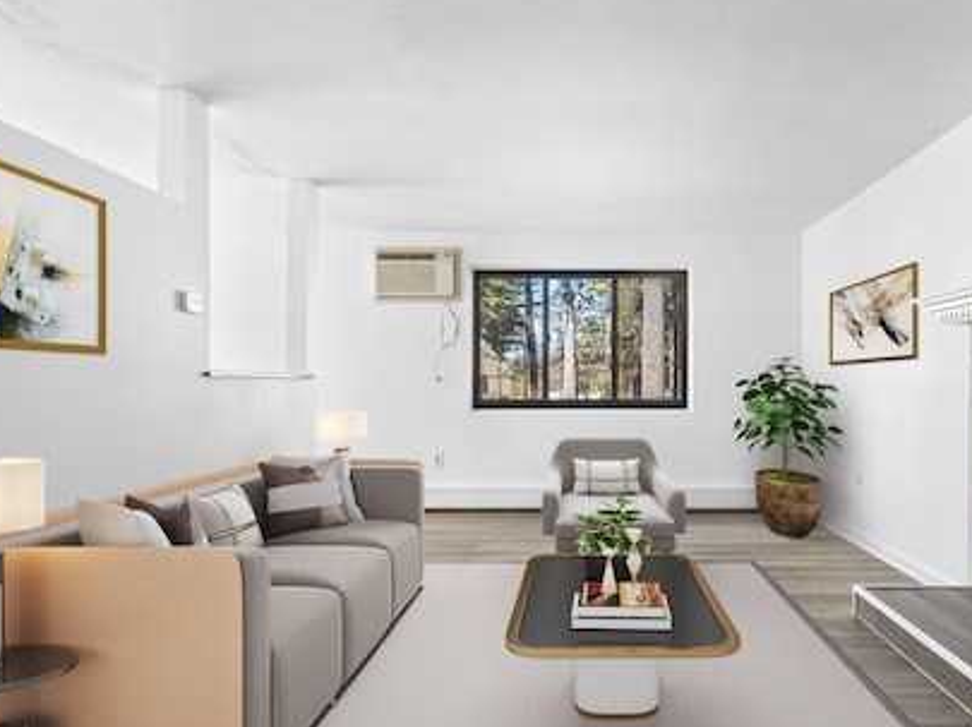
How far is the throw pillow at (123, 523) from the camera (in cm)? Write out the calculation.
Edges: (77, 529), (164, 531)
True span ≈ 27.2 cm
Span in pixels = √((164 - 77)² + (531 - 529)²) = 87 px
Focal length ≈ 730 px
Depth = focal length × true span / span in pixels = 730 × 27.2 / 87 = 228.2 cm
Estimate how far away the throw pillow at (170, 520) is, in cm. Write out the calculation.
Edges: (125, 496), (206, 540)
True span ≈ 33.7 cm
Span in pixels = √((206 - 125)² + (540 - 496)²) = 92 px
Depth = focal length × true span / span in pixels = 730 × 33.7 / 92 = 267.4 cm
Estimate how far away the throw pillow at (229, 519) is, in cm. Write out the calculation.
Edges: (189, 517), (257, 517)
True span ≈ 28.6 cm
Span in pixels = 257 - 189 = 68 px
Depth = focal length × true span / span in pixels = 730 × 28.6 / 68 = 307.0 cm
